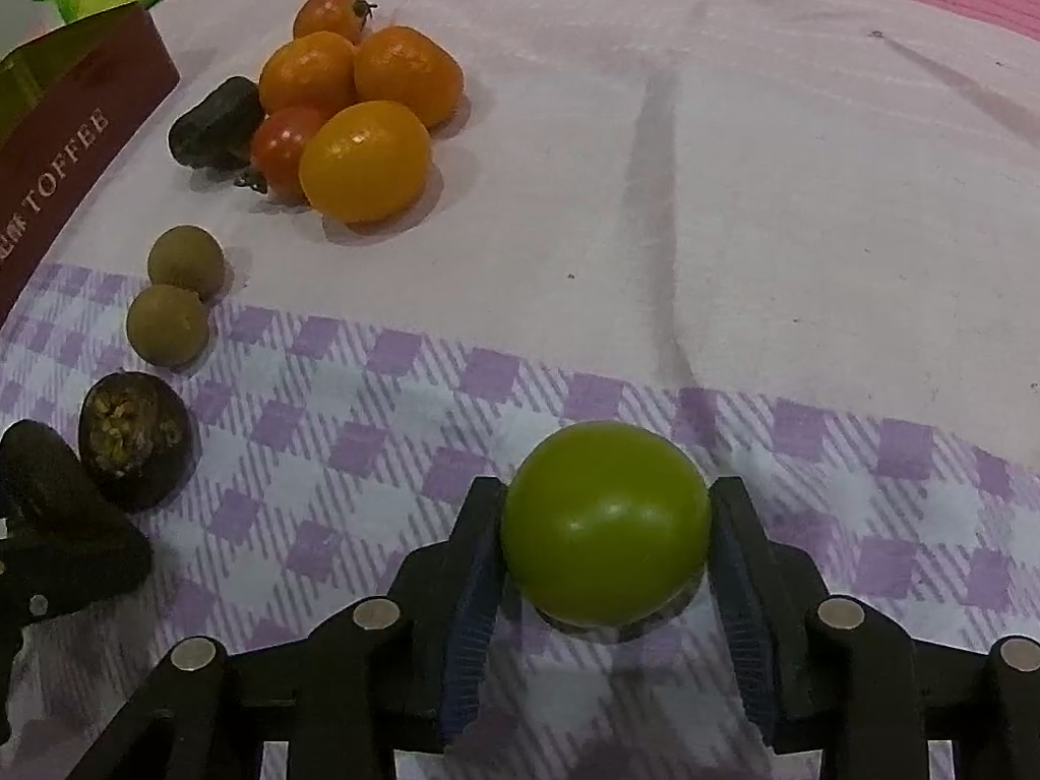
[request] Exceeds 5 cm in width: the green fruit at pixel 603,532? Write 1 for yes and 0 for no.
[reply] 0
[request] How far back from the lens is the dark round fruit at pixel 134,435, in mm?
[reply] It's about 123 mm away.
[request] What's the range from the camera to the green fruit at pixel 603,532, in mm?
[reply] The depth is 95 mm.
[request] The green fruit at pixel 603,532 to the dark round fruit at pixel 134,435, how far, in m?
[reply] My estimate is 0.120 m.
